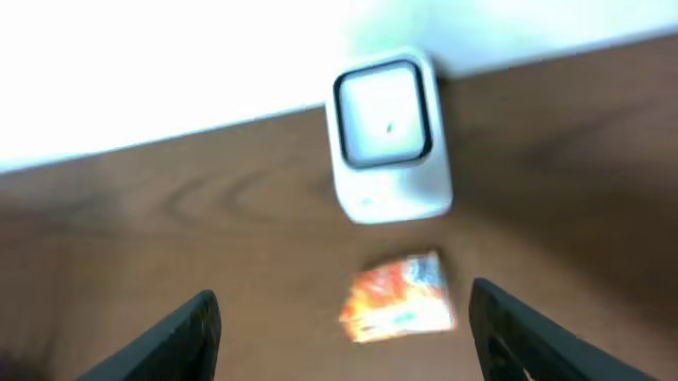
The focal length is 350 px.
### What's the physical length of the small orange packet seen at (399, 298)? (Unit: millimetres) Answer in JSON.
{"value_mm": 93}

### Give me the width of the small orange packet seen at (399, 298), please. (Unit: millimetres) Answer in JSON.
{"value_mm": 61}

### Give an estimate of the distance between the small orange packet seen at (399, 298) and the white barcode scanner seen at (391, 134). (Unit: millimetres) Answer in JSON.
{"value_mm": 134}

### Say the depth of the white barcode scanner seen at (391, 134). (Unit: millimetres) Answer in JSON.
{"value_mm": 272}

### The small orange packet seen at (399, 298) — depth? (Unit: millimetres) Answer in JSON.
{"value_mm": 282}

